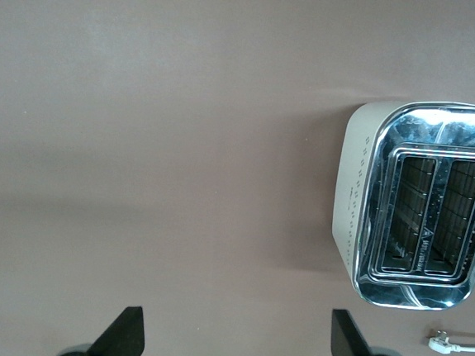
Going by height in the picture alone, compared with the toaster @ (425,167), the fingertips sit lower.
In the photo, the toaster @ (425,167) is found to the right of the gripper.
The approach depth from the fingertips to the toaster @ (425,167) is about 20cm.
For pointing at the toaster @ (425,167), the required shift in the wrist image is up.
